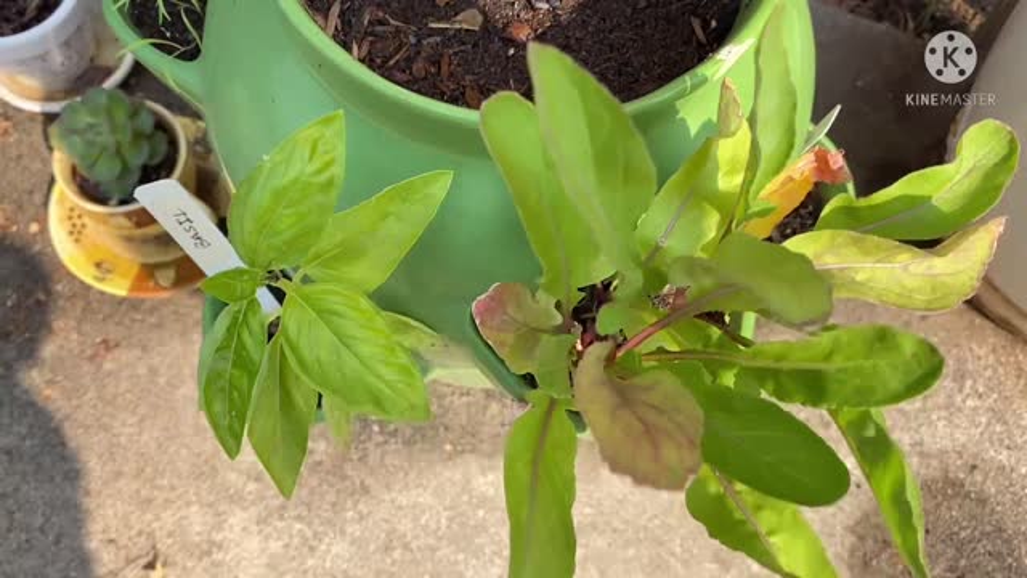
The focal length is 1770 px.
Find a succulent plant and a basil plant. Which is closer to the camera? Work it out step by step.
Succulent plant: pixel (109, 140), depth ~ 117.7 cm
Basil plant: pixel (315, 305), depth ~ 88.9 cm
Depths: 88.9 < 117.7
Closer to the camera: basil plant
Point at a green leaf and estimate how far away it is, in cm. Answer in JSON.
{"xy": [594, 153], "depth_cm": 79.7}
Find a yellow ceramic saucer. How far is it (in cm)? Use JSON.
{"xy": [125, 268], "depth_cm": 129.0}
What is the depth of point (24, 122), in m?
1.339
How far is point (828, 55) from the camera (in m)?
1.355
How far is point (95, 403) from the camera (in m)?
1.284
